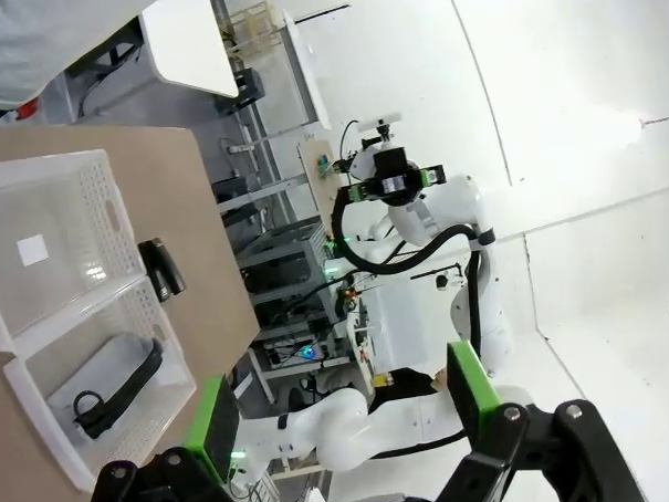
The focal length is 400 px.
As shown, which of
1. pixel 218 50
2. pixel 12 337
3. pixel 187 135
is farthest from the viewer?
pixel 218 50

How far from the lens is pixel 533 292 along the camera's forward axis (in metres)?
4.235

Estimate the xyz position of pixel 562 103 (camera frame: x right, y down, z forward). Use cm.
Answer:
(239.5, -155.2, 355.5)

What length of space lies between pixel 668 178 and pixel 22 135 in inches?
212.35

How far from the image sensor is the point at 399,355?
2.503 metres

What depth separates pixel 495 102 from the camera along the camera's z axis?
12.150 ft

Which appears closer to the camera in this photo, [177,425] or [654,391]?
[177,425]

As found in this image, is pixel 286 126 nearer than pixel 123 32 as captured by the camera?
No

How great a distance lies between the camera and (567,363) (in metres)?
3.575

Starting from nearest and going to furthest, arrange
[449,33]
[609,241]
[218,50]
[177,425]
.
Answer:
[177,425] < [218,50] < [449,33] < [609,241]

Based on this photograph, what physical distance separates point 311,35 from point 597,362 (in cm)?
445.8

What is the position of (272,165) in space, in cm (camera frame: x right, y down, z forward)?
(-64.4, -89.4, 409.3)

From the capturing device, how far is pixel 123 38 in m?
1.443

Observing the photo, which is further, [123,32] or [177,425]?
[123,32]

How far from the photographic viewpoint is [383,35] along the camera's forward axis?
145.39 inches

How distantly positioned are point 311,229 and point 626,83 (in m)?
3.805

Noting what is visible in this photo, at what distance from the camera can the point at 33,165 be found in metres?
0.409

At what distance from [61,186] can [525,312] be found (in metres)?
4.719

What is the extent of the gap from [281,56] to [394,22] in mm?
1214

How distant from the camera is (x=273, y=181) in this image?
161.62 inches

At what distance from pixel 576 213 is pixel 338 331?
2.985m

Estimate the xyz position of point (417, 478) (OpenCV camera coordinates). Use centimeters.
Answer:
(65.5, 177.8, 275.8)

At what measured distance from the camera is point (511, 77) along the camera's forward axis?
11.777 ft
